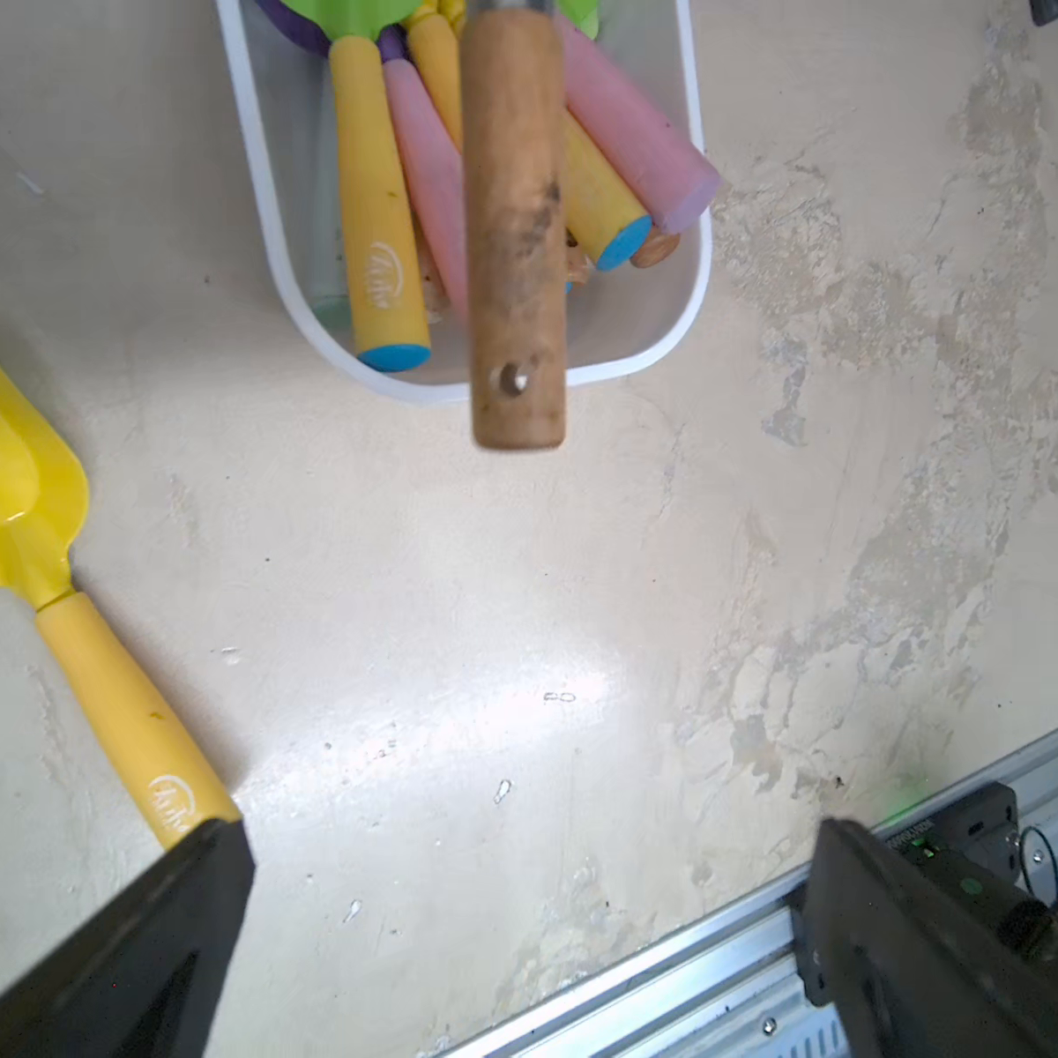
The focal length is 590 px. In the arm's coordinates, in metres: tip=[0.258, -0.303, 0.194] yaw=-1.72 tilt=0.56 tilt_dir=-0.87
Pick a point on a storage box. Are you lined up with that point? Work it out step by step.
Storage box: pixel (686, 301)
Spot straight below the gripper: (376, 616)
Gap right in the image: about 0.109 m
Gap up in the image: about 0.120 m
Image right, in the arm's axes = (cos(yaw), sin(yaw)) = (cos(-1.72), sin(-1.72)) = (-0.149, -0.989)
Image up, in the arm's axes = (-sin(yaw), cos(yaw)) = (0.989, -0.149)
Move = gap right * image right + gap up * image up = 0.109 * (-0.149, -0.989) + 0.120 * (0.989, -0.149) = (0.102, -0.126) m
Goal = tip + move = (0.258, -0.303) + (0.102, -0.126) = (0.360, -0.429) m
Length of the move = sqrt(0.102^2 + (-0.126)^2) = 0.162 m
Lined up (within 0.02 m)? 0.162 >= 0.02, so no
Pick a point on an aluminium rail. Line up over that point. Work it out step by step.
Aluminium rail: pixel (721, 963)
Spot straight below the gripper: (376, 616)
Gap right in the image: about 0.190 m
Gap up in the image: about -0.207 m
Image right, in the arm's axes = (cos(yaw), sin(yaw)) = (cos(-1.72), sin(-1.72)) = (-0.149, -0.989)
Image up, in the arm's axes = (-sin(yaw), cos(yaw)) = (0.989, -0.149)
Move = gap right * image right + gap up * image up = 0.190 * (-0.149, -0.989) + (-0.207) * (0.989, -0.149) = (-0.233, -0.157) m
Goal = tip + move = (0.258, -0.303) + (-0.233, -0.157) = (0.025, -0.460) m
Length of the move = sqrt((-0.233)^2 + (-0.157)^2) = 0.281 m
Already lined up (within 0.02 m)? 0.281 >= 0.02, so no
